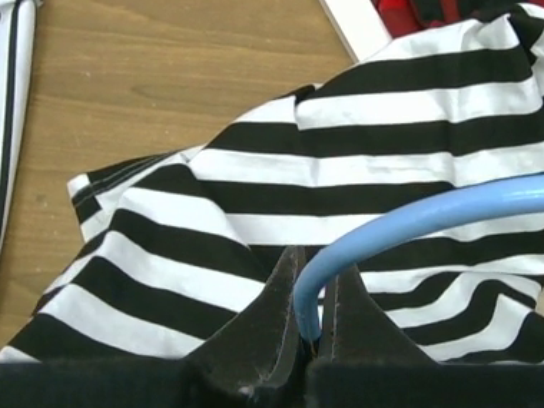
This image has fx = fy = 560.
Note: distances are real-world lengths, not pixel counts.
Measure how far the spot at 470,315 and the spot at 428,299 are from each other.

32 millimetres.

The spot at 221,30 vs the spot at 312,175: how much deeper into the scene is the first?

89 millimetres.

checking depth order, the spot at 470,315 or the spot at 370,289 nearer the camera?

The spot at 470,315.

